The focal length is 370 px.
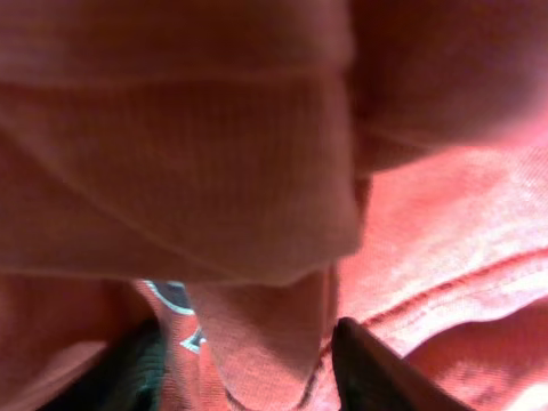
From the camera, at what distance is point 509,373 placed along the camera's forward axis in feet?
0.395

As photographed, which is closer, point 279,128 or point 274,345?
point 279,128

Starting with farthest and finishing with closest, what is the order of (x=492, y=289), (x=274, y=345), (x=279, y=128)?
1. (x=492, y=289)
2. (x=274, y=345)
3. (x=279, y=128)

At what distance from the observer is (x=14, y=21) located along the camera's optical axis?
0.052 meters

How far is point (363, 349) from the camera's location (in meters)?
0.074

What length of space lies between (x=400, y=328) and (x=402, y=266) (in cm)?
2.2

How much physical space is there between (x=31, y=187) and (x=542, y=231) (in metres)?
0.123

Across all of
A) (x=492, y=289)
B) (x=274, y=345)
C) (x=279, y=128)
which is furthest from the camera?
(x=492, y=289)

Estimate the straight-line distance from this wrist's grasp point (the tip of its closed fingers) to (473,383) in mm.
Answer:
77

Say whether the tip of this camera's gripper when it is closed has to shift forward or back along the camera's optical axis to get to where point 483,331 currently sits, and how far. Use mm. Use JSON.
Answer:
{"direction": "forward", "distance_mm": 27}

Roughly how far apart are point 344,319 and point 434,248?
0.029m

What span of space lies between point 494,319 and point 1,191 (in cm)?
13.6

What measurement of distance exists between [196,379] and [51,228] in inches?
1.99

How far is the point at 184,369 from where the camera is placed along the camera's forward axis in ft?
0.294

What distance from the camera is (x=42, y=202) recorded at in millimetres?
68

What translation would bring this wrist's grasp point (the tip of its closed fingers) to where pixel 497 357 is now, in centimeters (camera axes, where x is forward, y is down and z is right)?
(2.5, 1.4, 7.7)

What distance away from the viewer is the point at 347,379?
0.083 metres

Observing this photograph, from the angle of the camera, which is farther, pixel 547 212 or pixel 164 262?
pixel 547 212

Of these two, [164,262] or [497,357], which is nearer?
[164,262]

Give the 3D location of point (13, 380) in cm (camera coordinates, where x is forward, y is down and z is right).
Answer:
(8.0, 4.0, -6.0)

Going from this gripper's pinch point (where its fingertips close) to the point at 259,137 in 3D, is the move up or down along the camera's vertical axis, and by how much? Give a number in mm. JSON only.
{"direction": "up", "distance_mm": 46}

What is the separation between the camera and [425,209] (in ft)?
0.301

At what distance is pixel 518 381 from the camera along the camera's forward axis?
0.396ft

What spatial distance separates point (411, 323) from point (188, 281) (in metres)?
0.066

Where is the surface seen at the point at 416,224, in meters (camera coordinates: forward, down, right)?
(0.092, 0.005, 0.034)

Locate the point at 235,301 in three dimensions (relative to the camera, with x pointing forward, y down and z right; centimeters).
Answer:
(8.2, 2.1, -0.9)

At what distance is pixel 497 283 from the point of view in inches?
4.26
